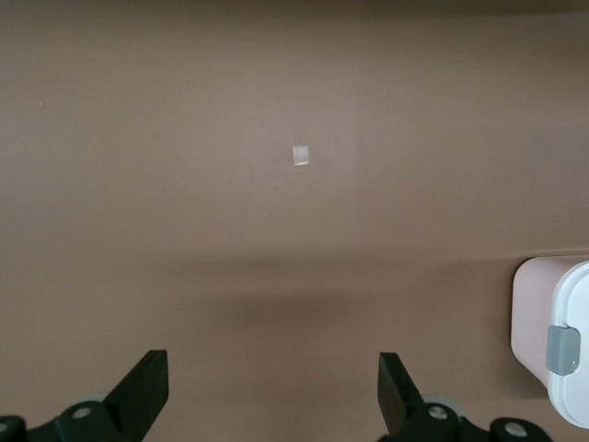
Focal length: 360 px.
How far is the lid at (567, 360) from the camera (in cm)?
51.0
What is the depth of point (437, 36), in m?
0.561
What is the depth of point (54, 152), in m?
0.567
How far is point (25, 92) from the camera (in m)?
0.555
